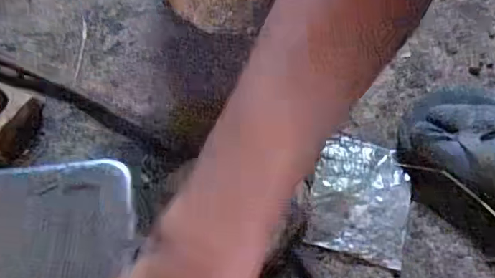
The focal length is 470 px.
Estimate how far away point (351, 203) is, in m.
0.429
